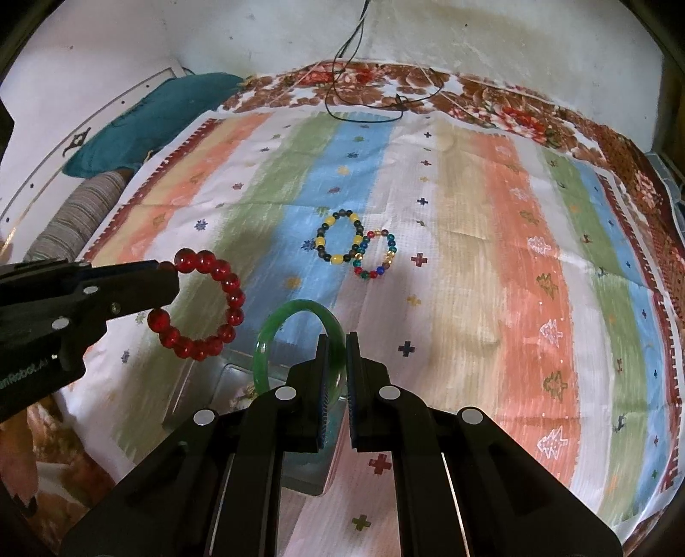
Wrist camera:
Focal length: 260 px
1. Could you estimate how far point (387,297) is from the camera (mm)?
Point (387,297) sits about 286 millimeters away.
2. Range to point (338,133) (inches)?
Estimated at 20.2 inches.
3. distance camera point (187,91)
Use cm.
Maybe 62.4 centimeters.
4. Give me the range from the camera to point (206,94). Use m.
Close to 0.662 meters.
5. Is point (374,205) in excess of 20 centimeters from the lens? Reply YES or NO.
YES
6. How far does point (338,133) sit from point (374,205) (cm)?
Just about 26.3 centimeters.
